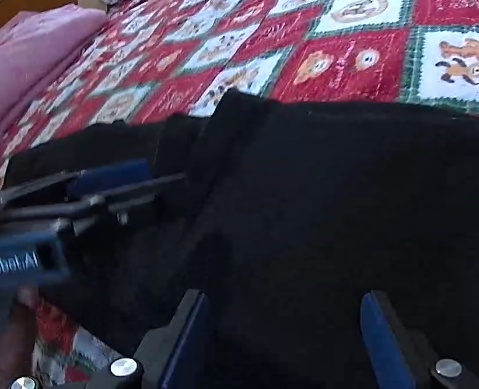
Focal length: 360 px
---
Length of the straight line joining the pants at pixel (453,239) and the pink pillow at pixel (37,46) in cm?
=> About 101.4 cm.
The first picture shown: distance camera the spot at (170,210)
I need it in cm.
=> About 16.1 cm.
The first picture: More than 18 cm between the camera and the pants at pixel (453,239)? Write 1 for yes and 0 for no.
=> 0
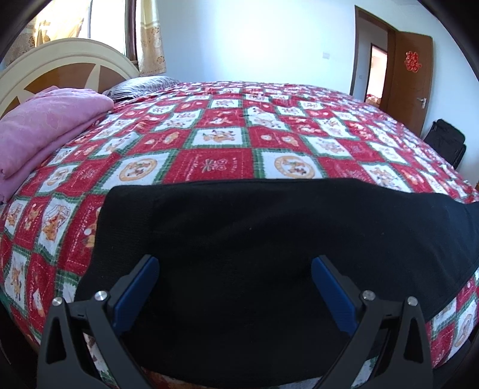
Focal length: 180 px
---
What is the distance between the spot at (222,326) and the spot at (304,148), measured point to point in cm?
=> About 26.4 cm.
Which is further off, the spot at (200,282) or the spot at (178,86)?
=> The spot at (178,86).
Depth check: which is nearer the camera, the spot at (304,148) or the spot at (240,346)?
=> The spot at (240,346).
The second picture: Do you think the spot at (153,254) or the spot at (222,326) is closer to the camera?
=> The spot at (222,326).
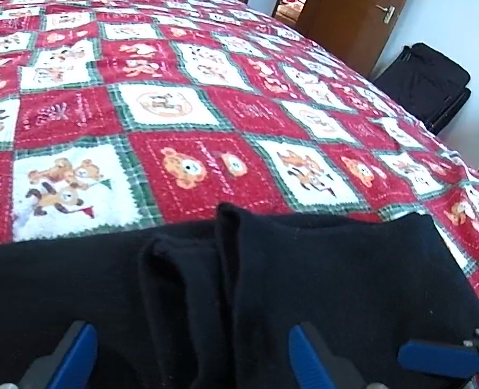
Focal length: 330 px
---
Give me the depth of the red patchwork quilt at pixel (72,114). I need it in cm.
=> About 23.6 cm.
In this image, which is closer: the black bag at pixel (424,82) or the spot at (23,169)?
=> The spot at (23,169).
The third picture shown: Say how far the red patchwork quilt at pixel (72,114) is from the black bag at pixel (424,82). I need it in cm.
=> About 226.3 cm.
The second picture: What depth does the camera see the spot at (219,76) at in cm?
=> About 184.7 cm.
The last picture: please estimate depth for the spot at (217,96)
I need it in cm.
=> About 32.9 cm.
